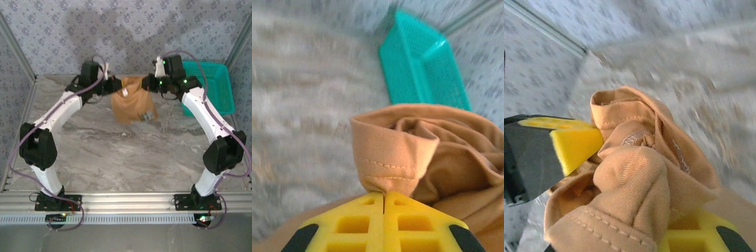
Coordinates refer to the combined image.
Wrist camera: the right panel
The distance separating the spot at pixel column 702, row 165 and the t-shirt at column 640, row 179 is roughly 3.8 centimeters.
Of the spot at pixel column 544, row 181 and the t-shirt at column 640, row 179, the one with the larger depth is the spot at pixel column 544, row 181.
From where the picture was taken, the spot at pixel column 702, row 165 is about 9.2 centimeters away.
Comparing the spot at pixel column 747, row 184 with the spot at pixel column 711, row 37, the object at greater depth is the spot at pixel column 711, row 37.
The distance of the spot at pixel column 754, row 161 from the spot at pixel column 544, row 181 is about 30.6 centimeters.
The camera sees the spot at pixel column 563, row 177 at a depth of 15.2 centimeters.
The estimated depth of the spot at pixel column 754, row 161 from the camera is 31.3 centimeters.
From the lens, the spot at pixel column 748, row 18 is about 38.8 centimeters away.
